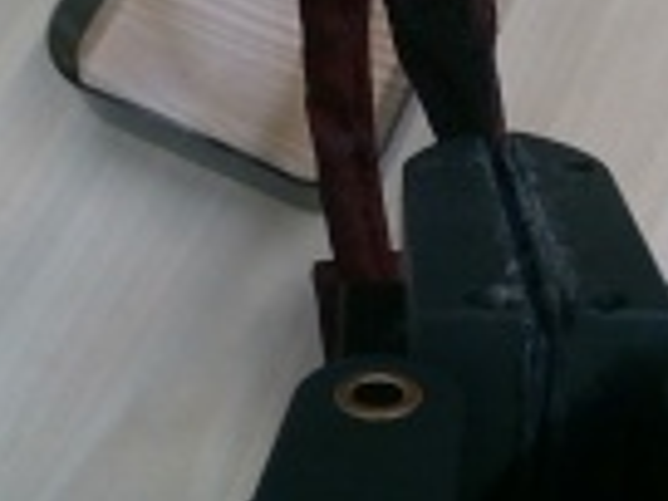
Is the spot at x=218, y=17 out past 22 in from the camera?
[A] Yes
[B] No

[B]

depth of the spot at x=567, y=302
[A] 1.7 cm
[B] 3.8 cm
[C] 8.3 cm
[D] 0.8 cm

[C]

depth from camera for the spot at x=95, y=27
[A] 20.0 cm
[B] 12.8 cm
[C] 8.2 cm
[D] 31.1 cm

[D]

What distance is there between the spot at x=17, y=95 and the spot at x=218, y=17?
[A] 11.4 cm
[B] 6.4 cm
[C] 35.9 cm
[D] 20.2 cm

[B]

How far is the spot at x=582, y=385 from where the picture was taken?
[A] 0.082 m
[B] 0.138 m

[A]

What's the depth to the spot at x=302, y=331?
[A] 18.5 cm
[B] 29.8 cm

[B]

